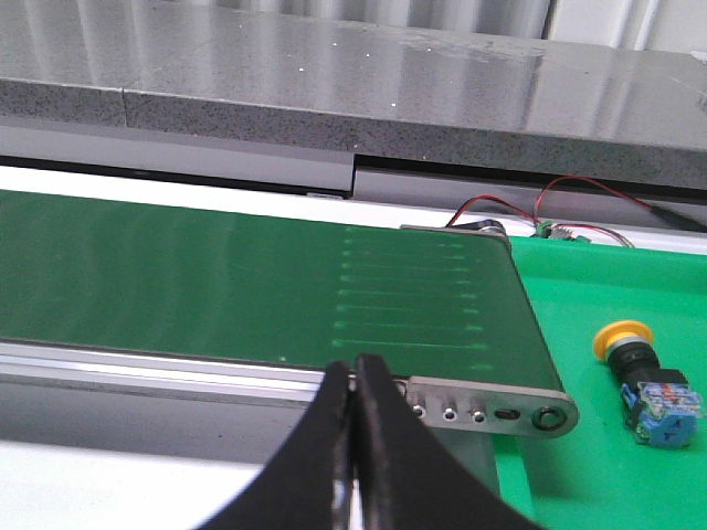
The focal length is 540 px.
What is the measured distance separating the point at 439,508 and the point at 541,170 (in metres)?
0.50

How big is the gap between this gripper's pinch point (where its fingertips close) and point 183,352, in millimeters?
174

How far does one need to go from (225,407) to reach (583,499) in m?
0.19

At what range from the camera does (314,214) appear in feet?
1.75

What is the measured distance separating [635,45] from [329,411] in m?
1.11

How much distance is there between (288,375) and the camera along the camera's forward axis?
264 millimetres

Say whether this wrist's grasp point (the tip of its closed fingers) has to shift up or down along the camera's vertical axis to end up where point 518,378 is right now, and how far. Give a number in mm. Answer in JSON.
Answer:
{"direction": "down", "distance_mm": 29}

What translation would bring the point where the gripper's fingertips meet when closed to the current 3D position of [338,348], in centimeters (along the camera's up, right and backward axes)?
(-1.7, -1.1, -15.9)

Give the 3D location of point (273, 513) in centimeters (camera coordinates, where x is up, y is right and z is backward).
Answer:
(-3.0, -1.0, -6.3)

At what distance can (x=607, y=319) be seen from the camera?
423mm

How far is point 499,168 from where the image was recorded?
52.5 cm

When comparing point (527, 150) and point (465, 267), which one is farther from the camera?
point (527, 150)

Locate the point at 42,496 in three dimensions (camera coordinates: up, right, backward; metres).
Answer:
(-0.122, -0.158, -0.273)

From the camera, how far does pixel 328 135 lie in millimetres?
519

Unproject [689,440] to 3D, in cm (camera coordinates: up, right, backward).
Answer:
(-11.1, 19.7, -32.4)

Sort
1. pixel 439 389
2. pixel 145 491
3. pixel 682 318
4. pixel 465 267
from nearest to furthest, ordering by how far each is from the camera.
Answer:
pixel 439 389 < pixel 145 491 < pixel 465 267 < pixel 682 318

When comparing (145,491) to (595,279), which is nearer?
(145,491)

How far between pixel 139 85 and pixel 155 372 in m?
0.36

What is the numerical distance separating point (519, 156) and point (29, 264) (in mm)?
412

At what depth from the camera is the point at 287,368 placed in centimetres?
26.5

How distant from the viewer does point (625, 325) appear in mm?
363

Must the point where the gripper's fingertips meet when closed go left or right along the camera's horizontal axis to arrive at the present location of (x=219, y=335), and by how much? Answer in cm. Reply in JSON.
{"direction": "left", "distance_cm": 7.2}

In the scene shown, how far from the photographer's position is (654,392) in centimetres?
31.7

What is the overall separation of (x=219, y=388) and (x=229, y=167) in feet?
1.09

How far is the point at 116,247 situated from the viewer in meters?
0.34

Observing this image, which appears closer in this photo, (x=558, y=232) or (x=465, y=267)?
(x=465, y=267)

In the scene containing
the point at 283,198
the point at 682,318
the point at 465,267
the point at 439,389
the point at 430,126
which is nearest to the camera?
the point at 439,389
